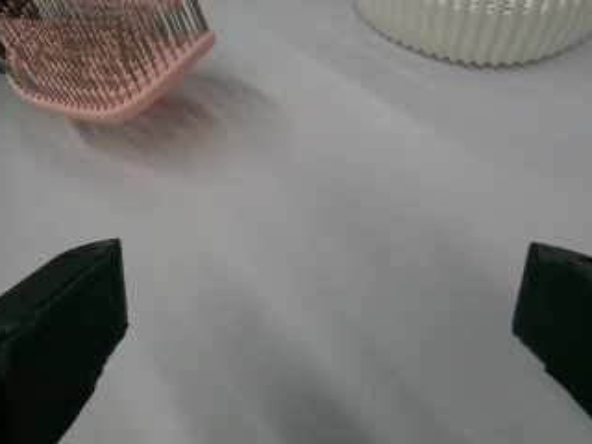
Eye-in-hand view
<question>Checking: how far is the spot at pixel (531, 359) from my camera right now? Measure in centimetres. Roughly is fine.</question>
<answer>~14 centimetres.</answer>
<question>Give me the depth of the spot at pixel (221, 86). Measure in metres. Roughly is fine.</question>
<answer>~0.24 metres.</answer>
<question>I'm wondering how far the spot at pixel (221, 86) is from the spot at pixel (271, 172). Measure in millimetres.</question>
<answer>~79 millimetres.</answer>
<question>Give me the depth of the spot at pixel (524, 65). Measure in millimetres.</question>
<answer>~222 millimetres.</answer>
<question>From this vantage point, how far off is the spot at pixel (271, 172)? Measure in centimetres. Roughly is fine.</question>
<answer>~19 centimetres.</answer>
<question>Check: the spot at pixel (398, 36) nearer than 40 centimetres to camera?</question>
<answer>Yes.</answer>
